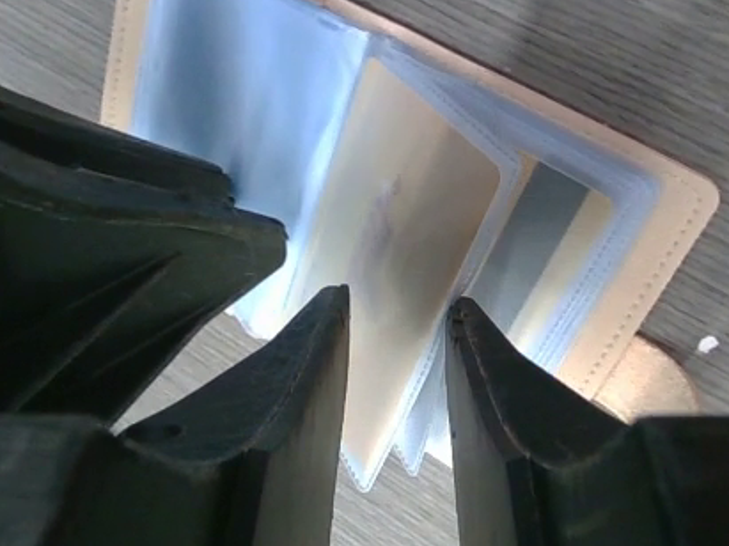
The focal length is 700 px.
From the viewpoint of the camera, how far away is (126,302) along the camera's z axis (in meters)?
0.146

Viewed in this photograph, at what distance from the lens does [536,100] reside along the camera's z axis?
0.489ft

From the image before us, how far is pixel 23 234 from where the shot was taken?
0.403ft

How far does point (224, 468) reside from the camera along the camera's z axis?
5.2 centimetres

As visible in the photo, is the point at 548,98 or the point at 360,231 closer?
the point at 548,98

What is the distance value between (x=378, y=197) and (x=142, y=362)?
0.067 meters

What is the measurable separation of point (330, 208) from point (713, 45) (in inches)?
3.87

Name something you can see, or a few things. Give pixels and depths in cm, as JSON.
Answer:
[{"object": "grey card", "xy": [547, 234], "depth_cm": 15.8}]

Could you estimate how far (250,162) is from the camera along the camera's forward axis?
190 mm

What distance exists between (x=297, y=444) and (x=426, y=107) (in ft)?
0.324

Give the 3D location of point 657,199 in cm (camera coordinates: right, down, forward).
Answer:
(6.3, -1.6, 14.5)

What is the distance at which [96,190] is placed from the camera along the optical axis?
0.130 metres

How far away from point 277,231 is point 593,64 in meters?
0.085

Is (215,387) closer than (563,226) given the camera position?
Yes

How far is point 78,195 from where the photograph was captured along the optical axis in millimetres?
122

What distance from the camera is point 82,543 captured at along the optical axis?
0.126 feet

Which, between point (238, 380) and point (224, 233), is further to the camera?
point (224, 233)

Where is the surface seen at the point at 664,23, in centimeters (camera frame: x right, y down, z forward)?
(6.0, -5.0, 13.3)
